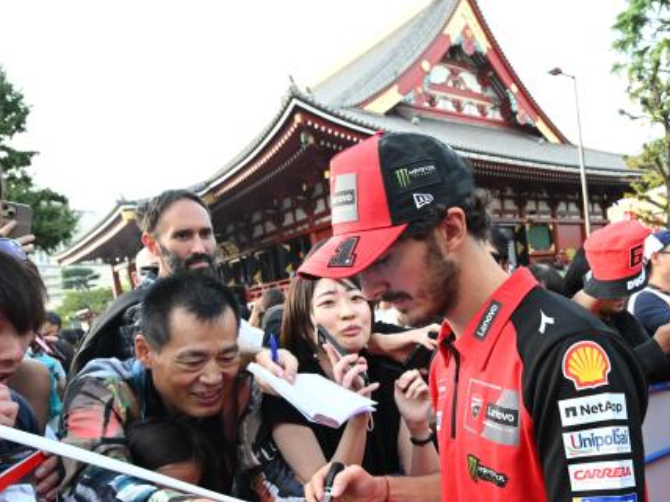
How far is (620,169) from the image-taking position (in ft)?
60.0

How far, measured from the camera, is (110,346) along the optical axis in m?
2.37

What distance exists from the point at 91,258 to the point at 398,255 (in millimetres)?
19769

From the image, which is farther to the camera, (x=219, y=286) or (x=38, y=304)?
(x=219, y=286)

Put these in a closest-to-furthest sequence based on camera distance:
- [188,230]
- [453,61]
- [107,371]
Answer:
[107,371] < [188,230] < [453,61]

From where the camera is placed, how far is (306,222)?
1373 cm

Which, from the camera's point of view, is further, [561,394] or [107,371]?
[107,371]

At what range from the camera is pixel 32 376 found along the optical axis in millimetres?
1921

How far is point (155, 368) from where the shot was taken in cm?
170

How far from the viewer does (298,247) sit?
14.4 metres

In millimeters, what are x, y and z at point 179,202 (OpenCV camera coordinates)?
(-743, -230, 2694)

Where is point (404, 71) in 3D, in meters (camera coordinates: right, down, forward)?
(1.92, -5.14, 17.48)

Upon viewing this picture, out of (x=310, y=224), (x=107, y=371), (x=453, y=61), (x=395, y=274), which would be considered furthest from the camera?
(x=453, y=61)

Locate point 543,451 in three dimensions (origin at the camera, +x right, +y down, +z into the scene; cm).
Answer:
(41, 40, 120)

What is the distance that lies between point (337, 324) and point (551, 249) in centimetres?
1598

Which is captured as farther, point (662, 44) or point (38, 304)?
point (662, 44)

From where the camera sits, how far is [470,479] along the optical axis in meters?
1.37

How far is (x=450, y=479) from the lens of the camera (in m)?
1.48

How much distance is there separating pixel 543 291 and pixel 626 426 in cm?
33

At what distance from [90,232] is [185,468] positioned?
58.2 feet

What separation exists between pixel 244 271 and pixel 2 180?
14413 millimetres

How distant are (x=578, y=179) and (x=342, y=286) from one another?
15448mm

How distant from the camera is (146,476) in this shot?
104 cm
